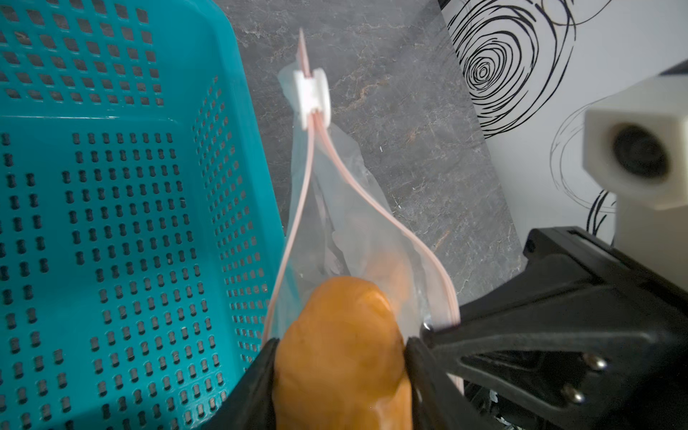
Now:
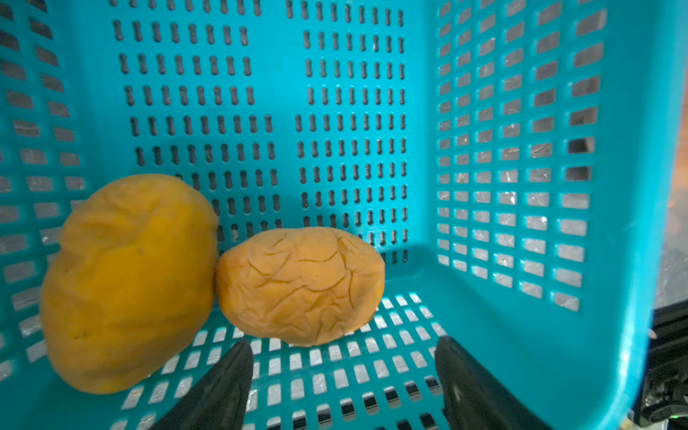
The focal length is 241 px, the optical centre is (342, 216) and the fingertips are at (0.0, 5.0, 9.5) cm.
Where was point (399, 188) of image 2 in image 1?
[207, 341]
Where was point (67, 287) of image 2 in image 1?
out of view
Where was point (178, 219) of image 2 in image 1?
out of view
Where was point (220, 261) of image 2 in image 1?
out of view
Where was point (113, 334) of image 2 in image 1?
out of view
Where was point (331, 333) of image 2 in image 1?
out of view
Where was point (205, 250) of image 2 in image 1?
out of view
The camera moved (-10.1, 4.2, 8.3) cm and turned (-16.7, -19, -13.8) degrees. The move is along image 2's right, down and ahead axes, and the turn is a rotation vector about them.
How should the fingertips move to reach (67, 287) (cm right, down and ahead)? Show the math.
In image 1: out of view, so can't triangulate
Estimated depth: about 8.3 cm
Right of the camera: about -9.5 cm
Down from the camera: about 2.3 cm
Offset = (right, down, depth) - fingertips = (-9.5, 2.3, 8.3) - (0.0, 5.0, 9.5) = (-9.5, -2.7, -1.2) cm
Between the fingers? no
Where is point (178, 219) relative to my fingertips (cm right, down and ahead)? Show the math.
In image 1: out of view, so can't triangulate
Estimated depth: about 10.4 cm
Right of the camera = (x - centre x) * depth / focal length = (178 - 342) * 10.4 / 241 = -7.1 cm
Down from the camera = (y - centre y) * depth / focal length = (219 - 216) * 10.4 / 241 = 0.1 cm
Offset = (right, down, depth) - fingertips = (-7.1, 0.1, 10.4) - (0.0, 5.0, 9.5) = (-7.1, -4.9, 0.9) cm
Between the fingers? no
